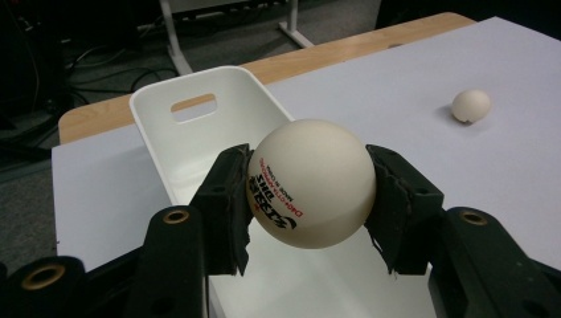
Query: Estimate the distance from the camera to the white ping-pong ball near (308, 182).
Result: 8.0 cm.
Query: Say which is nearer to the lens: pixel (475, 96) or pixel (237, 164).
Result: Pixel (237, 164).
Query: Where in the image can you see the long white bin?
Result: (199, 133)
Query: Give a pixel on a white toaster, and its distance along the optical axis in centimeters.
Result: I can't tell, because I don't see any white toaster.
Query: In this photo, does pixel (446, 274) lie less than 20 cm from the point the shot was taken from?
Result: Yes.
